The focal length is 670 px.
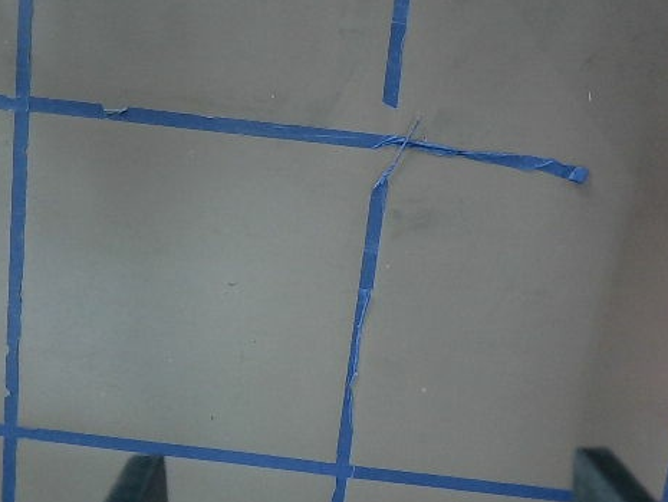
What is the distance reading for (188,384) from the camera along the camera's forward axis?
472mm

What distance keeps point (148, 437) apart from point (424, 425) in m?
0.20

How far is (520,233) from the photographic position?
1.469 feet

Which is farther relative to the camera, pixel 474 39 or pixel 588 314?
pixel 588 314

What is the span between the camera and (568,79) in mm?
427

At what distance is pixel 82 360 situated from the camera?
1.538 feet

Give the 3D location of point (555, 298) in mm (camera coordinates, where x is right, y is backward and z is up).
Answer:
(149, -456, -32)

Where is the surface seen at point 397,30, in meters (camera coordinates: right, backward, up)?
(0.040, -0.421, 0.140)

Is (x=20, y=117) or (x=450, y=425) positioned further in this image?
(x=450, y=425)

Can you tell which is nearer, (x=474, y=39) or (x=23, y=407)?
(x=474, y=39)

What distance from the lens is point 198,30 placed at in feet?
1.38

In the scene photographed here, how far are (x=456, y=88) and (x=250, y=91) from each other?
0.436ft

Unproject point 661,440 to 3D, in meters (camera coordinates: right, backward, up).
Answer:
(0.229, -0.477, -0.132)

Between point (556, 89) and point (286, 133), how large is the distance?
0.577ft

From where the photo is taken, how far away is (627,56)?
1.390 ft

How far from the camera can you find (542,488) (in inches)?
19.10

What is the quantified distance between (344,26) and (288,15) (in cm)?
3.6

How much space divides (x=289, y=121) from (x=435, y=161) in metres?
0.10

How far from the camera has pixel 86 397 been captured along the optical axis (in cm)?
47.5

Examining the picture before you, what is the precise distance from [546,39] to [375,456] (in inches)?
12.01

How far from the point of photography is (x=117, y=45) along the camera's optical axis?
0.42 metres
